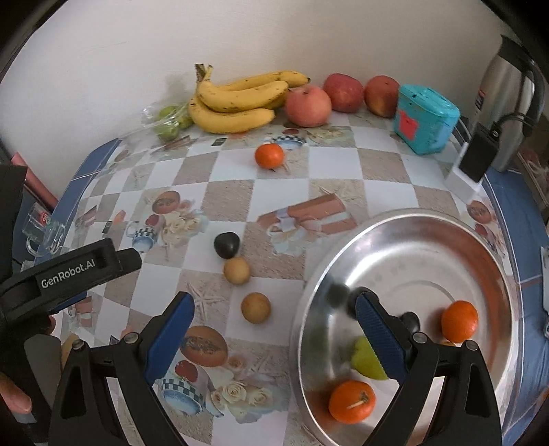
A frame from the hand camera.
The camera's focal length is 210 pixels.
<question>i need the depth for the brown fruit @ 256,307
A. 6.5 inches
B. 13.0 inches</question>
<answer>A</answer>
<question>how far away is the surface at 433,186 from the camera in this shot
A. 4.8 inches
B. 2.8 inches
C. 8.4 inches
D. 1.6 inches</question>
<answer>C</answer>
<question>I'm checking: the surface at 170,121 further than 6 inches from the camera?
A. No
B. Yes</question>
<answer>B</answer>
